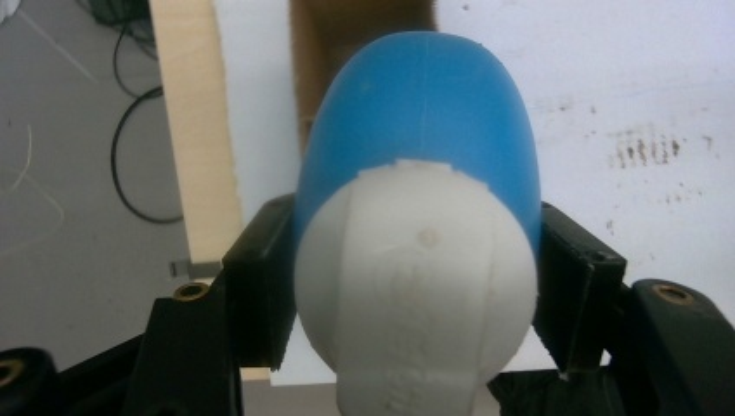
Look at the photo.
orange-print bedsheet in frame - No
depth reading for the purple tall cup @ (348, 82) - No purple tall cup in view
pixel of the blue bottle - (416, 137)
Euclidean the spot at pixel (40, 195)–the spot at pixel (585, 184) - 1.473m
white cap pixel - (416, 293)
